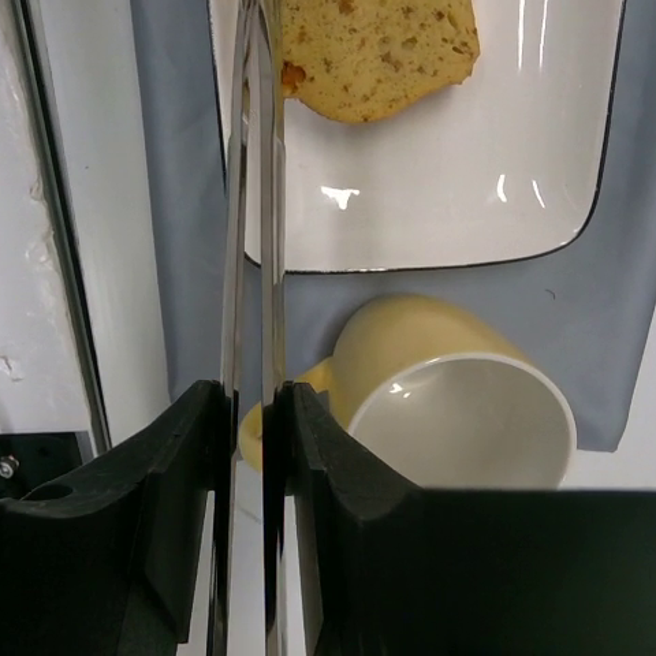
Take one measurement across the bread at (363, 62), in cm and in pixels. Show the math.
Real size ~ 7.1 cm
Edge pixels: (284, 62), (474, 62)
Size in the image = 474 - 284 = 190 px
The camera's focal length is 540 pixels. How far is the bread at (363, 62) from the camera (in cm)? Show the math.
Depth = focal length * real size / size in the image = 540 * 7.1 / 190 = 20.2 cm
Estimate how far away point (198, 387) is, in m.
0.14
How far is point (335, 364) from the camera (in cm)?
23.4
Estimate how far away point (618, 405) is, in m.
0.27
